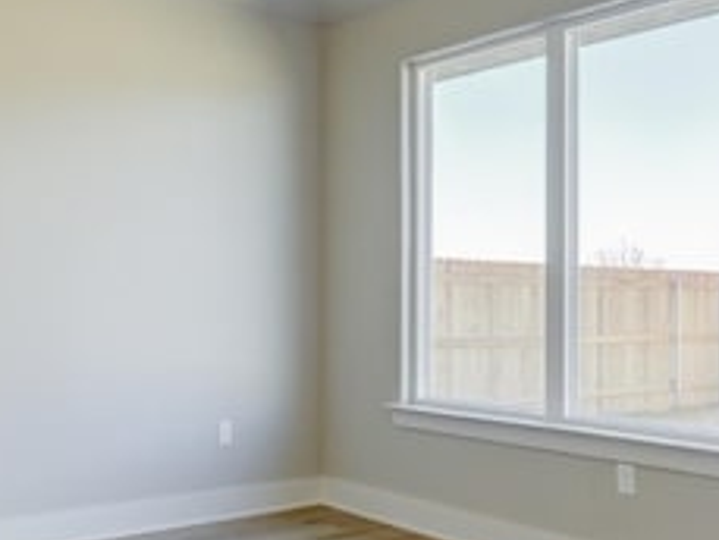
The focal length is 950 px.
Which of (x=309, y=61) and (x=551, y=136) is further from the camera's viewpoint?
(x=309, y=61)

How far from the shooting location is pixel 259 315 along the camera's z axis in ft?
17.0

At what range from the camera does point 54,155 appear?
4.43m

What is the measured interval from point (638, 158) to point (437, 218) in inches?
48.0

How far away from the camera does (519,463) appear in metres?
4.37

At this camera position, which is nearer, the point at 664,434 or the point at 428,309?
the point at 664,434

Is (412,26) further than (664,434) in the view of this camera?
Yes

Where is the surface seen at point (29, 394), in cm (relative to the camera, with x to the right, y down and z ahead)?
(-153, 58, 434)

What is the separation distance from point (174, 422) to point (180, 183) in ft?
4.02

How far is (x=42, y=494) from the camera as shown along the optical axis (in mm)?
4361

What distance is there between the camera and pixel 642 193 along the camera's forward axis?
4.08 m

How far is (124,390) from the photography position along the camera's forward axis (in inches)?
183

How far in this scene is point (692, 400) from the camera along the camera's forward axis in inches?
152

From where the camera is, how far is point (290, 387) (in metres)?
5.33

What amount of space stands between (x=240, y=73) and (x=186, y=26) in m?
0.39

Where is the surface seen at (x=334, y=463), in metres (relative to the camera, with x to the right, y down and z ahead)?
(-0.15, 1.10, 5.40)

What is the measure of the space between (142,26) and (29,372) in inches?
70.2

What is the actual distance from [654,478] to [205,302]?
93.8 inches

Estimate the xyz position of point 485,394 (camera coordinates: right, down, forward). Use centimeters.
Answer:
(61, 62, 476)

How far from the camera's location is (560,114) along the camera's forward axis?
4.38 meters

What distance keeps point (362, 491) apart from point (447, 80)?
88.4 inches
